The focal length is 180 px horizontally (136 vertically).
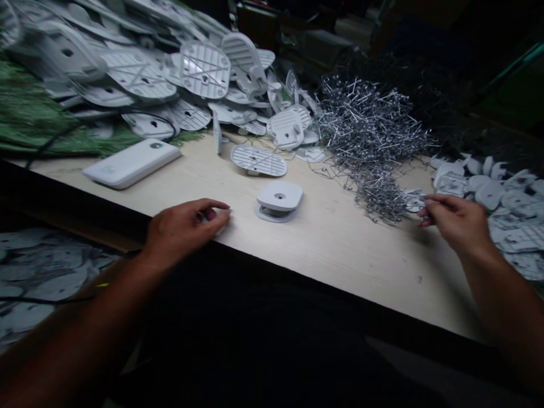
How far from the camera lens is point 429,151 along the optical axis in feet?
1.546

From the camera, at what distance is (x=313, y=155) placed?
46.7 centimetres

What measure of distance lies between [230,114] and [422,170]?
58.0 cm

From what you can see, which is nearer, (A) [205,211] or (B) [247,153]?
(A) [205,211]

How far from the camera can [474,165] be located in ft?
1.378

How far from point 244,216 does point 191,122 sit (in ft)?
1.110

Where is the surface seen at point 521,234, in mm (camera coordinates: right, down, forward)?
(600, 99, 308)

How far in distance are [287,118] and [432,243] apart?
542 millimetres

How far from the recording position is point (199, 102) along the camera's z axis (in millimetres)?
473

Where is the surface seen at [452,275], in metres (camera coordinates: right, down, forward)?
(0.379, 0.201, 0.301)

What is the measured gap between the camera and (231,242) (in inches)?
13.74

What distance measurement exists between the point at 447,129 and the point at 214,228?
748mm

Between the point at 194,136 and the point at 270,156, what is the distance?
0.191m

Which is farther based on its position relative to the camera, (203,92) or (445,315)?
(203,92)

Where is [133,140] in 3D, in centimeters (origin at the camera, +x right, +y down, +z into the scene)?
(-27.8, -17.7, 45.6)

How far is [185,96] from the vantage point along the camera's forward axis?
1.551 feet

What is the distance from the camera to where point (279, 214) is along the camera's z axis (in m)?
0.373

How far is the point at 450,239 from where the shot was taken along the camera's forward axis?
225 mm

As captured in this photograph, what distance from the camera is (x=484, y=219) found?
0.683 ft

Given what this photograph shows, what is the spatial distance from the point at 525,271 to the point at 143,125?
94.3 cm
